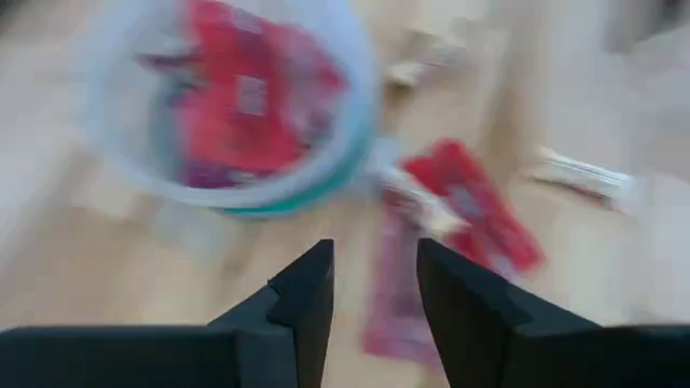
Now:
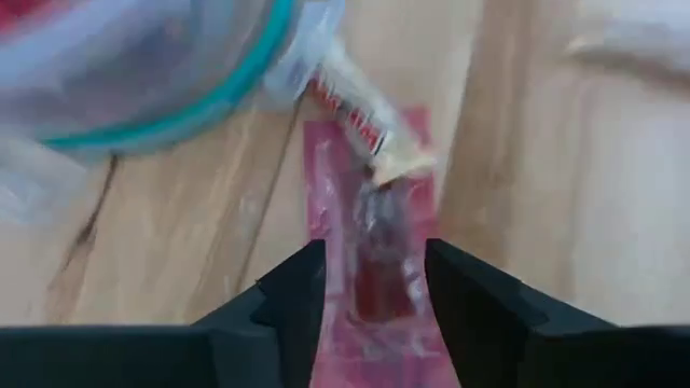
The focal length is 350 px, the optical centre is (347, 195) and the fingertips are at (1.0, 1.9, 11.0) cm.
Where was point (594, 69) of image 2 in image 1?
[546, 192]
